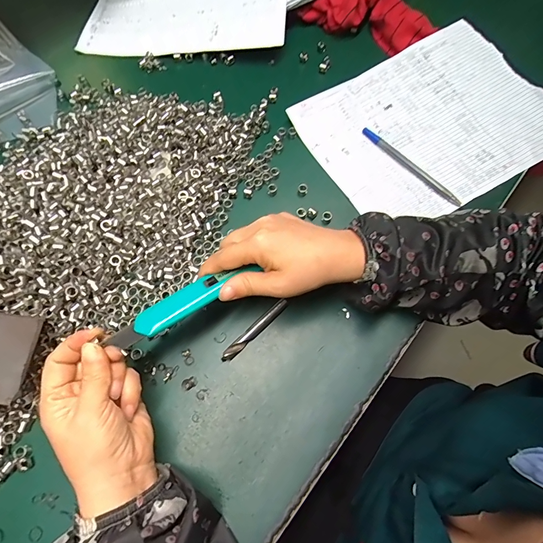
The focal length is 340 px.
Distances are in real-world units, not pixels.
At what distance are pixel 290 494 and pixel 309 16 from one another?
0.588 m

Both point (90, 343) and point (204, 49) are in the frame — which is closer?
point (90, 343)

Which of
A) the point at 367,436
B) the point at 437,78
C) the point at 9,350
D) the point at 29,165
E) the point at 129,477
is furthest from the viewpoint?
the point at 367,436

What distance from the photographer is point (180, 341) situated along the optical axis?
325 mm

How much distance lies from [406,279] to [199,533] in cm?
24.5

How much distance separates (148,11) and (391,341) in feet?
1.842

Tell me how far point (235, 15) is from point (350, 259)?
0.402 metres

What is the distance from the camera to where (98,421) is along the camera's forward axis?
22.9 centimetres

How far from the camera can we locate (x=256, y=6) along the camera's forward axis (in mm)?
457

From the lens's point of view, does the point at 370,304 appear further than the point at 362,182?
No

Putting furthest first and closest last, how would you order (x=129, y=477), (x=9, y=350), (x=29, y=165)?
(x=29, y=165), (x=9, y=350), (x=129, y=477)

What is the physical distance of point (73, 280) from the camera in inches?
12.76

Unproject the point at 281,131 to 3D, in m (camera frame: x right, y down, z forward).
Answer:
(0.012, -0.167, 0.409)

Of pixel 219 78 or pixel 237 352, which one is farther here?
pixel 219 78

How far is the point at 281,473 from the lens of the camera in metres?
0.283

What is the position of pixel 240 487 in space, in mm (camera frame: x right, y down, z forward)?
(-26, 176, 280)

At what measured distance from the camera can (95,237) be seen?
339 millimetres

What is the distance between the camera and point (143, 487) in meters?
0.242

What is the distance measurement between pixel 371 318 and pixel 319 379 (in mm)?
77

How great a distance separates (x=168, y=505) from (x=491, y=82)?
0.554m

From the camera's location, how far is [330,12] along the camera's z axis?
1.540ft

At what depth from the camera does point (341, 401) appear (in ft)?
0.988

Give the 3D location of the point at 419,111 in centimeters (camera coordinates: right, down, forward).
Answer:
(17.9, -19.4, 41.5)
